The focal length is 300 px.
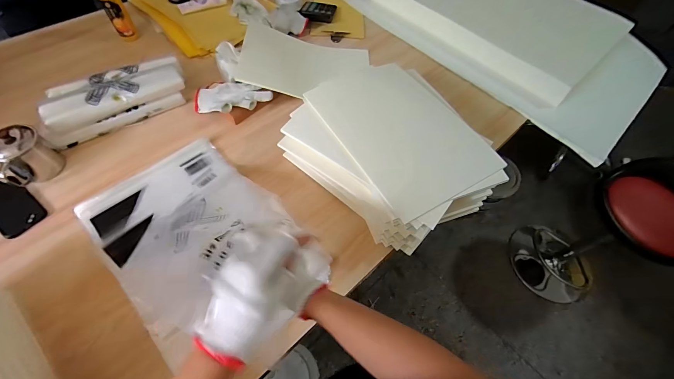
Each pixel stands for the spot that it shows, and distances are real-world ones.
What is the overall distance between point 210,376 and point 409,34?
116.9cm

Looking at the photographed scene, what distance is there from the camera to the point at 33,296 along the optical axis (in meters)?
0.53

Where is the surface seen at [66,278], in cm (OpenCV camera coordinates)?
(-48.4, 15.8, 53.6)

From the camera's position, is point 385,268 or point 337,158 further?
point 385,268

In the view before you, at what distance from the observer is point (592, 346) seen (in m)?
1.29

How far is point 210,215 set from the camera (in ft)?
1.82

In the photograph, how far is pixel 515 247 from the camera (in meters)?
1.62

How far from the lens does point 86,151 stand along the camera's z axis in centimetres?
69.9

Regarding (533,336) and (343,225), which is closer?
(343,225)

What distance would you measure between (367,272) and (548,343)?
44.75 inches

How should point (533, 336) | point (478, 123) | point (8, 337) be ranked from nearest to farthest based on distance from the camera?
point (8, 337), point (478, 123), point (533, 336)

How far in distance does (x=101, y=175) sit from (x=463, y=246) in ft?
4.76

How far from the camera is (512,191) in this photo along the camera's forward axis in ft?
4.81

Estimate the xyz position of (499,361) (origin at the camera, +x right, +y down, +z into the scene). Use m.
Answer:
(0.664, 0.702, 1.223)

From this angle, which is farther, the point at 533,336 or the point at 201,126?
the point at 533,336

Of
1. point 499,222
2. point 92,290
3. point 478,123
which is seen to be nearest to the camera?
point 92,290

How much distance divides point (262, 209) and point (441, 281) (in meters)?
1.12

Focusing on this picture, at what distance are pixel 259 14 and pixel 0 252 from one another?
87.6 cm

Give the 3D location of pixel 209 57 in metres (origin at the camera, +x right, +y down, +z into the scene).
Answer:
(-0.369, -0.380, 0.866)

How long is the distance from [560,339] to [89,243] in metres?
1.63

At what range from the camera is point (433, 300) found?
1.34 meters

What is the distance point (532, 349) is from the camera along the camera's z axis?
1.24 metres

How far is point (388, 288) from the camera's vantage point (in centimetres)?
135.6
